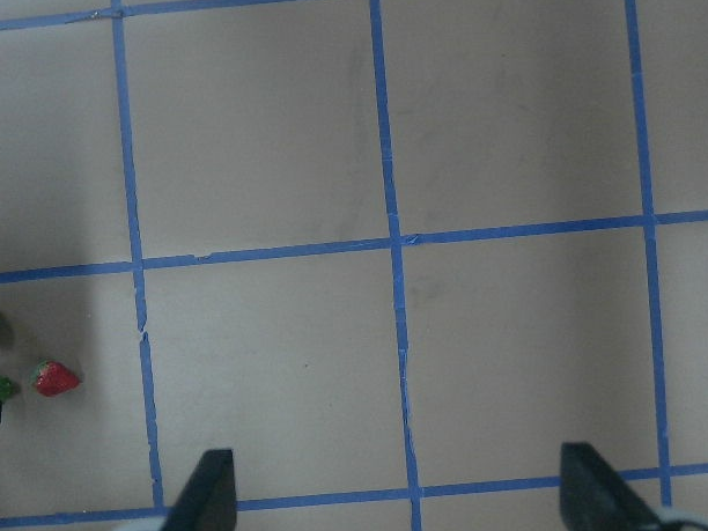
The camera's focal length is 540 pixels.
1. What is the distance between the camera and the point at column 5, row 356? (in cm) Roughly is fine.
51 centimetres
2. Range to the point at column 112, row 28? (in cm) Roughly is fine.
50 centimetres
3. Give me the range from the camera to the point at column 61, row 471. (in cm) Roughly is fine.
51 centimetres
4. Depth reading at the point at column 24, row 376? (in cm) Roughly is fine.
51 centimetres
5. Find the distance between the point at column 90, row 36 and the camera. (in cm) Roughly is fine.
50 centimetres
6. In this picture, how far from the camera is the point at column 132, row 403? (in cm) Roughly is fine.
51 centimetres
